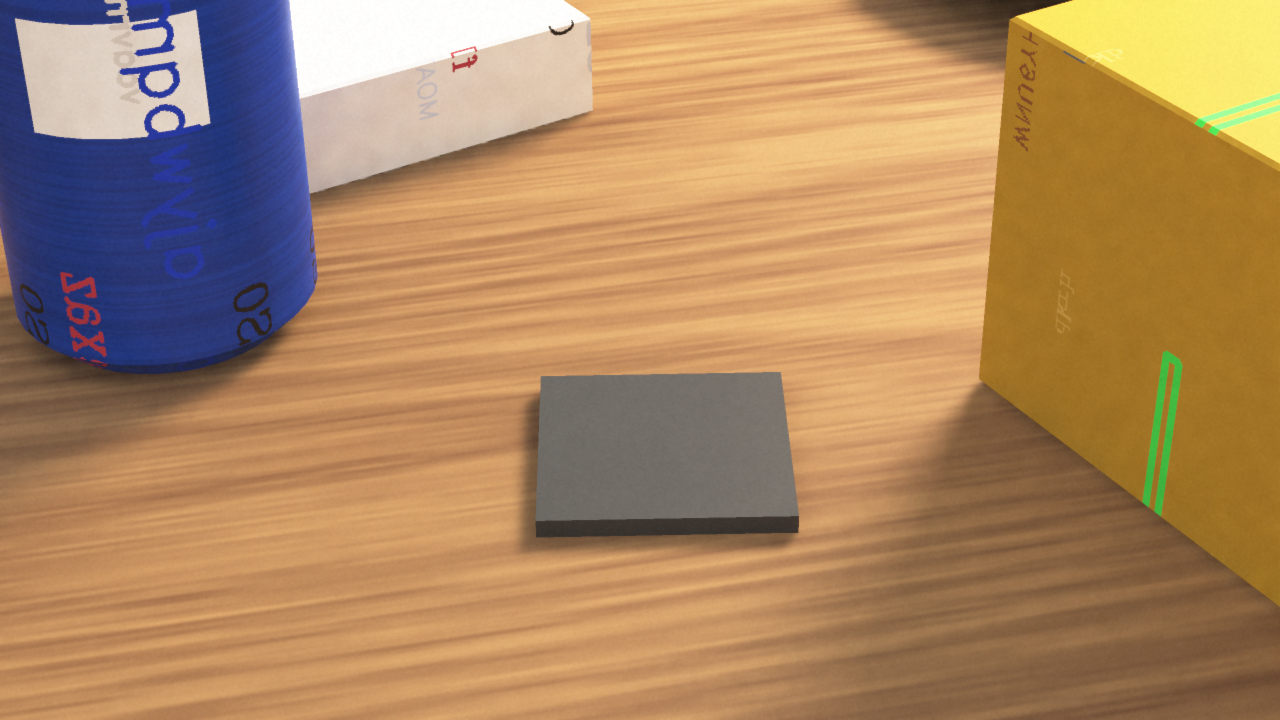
Of the two, the box at (431, 78) and the surface at (335, 443), which one is farther back? Answer in a sentence.
The box at (431, 78) lies farther out.

I need the actual distance from the box at (431, 78) to the surface at (1183, 600), not the on-screen one. (Unit: cm) Round it. Answer in a sentence.
It's about 22 cm.

For the log: distance between the tile at (664, 455) and the surface at (305, 18), in cm? Round it. Tell me briefly.
17 cm

In this picture, how far from the camera is the tile at (664, 455), in cm? Round it. Tell me briefly.
42 cm from the camera.

Straight-line distance, the surface at (1095, 328) to the surface at (937, 203), in cm? Round it. Tell me briefly.
Straight line: 11 cm.

Quick one: depth of the surface at (937, 203), in cm? Round it. Tell me briefly.
Roughly 51 cm.

Which is at less depth: the surface at (1095, 328) or the surface at (666, 75)? Tell me briefly.
The surface at (1095, 328), by the look of it.

What is the depth value of the surface at (201, 324), in cm? Round it. Tell me briefly.
About 44 cm.

